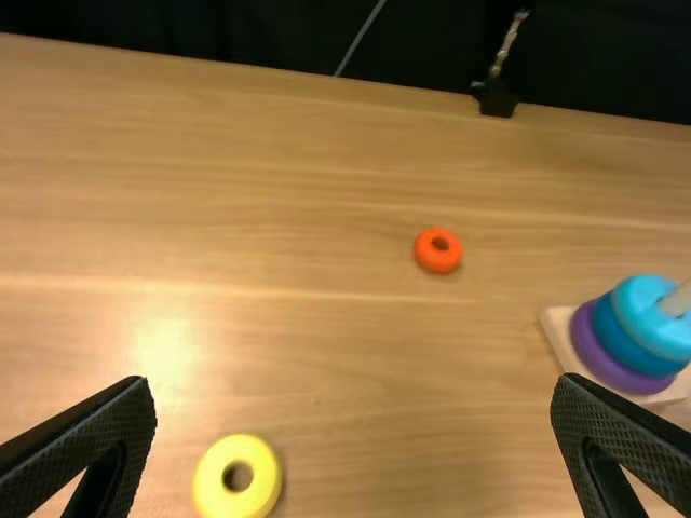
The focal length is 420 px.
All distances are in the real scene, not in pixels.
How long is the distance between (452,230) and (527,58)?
1.501 ft

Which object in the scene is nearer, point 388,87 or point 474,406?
point 474,406

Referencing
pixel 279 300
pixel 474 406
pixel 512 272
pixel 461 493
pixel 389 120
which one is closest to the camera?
pixel 461 493

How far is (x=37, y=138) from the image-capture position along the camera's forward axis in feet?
1.298

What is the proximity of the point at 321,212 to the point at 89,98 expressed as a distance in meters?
0.286

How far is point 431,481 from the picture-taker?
0.857 ft

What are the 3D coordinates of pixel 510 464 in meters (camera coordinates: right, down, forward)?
(0.106, 0.137, 0.277)

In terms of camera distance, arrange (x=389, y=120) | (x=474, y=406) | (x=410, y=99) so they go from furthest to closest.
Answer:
(x=410, y=99) → (x=389, y=120) → (x=474, y=406)

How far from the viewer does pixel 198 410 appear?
0.265 metres

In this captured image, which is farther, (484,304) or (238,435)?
(484,304)

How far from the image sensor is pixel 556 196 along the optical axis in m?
0.475

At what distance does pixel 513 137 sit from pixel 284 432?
458 millimetres

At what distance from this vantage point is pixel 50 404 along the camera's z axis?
0.830ft

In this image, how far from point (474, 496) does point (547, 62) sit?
0.695 m

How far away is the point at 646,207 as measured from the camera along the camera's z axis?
0.493 m

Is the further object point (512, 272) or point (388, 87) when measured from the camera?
point (388, 87)

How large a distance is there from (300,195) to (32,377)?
24.9 centimetres

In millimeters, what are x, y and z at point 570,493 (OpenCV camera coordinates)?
(144, 154, 271)

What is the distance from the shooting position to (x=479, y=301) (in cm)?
36.0

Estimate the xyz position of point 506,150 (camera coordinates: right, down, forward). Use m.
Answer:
(0.194, -0.131, 0.518)

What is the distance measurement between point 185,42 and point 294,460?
2.070 ft

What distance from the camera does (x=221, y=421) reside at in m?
0.264

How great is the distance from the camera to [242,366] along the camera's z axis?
0.948 feet
